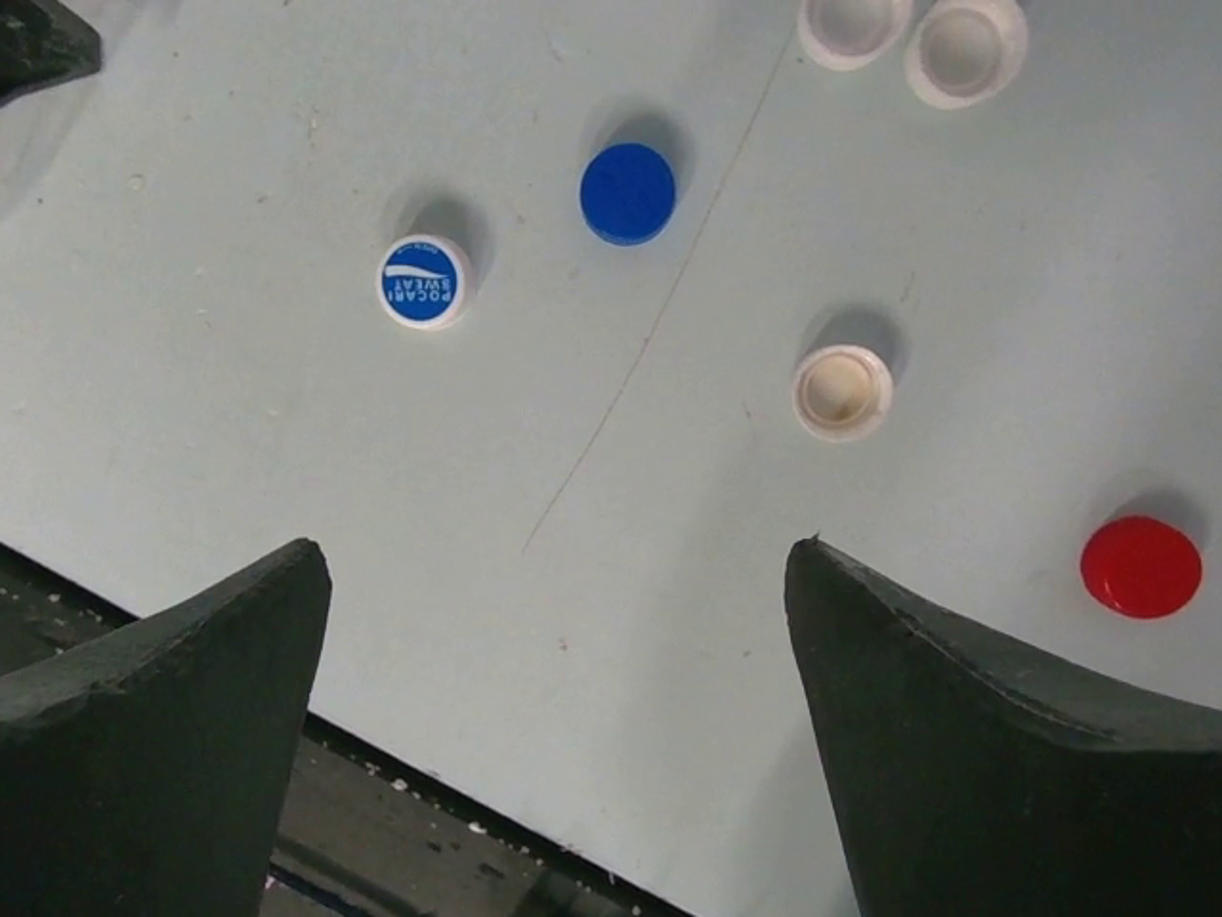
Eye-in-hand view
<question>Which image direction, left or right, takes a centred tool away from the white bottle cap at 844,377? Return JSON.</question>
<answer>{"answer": "left"}</answer>
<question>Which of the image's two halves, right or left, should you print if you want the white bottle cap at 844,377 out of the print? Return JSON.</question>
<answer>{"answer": "left"}</answer>
